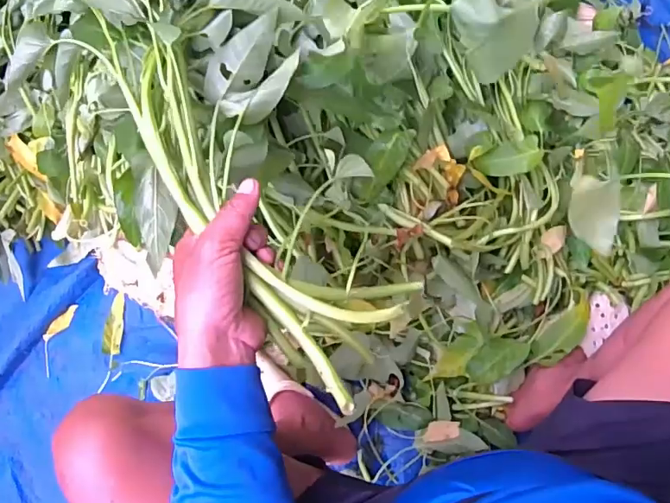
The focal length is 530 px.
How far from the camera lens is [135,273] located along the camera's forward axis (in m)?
0.84

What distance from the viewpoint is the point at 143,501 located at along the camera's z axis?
1.186ft

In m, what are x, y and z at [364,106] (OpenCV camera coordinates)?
(0.036, -0.184, 0.662)

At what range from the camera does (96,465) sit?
365mm

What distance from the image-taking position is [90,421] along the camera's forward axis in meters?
0.39

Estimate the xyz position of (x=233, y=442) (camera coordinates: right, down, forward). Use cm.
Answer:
(-7.7, 14.3, 37.5)

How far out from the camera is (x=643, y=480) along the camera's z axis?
44.7 cm

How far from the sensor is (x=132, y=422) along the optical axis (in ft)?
1.33

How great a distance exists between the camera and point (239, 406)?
382mm

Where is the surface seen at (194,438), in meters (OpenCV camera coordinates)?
(-0.107, 0.141, 0.374)

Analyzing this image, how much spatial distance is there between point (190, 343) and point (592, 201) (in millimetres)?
311

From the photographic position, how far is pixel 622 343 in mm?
525

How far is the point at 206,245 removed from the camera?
399mm
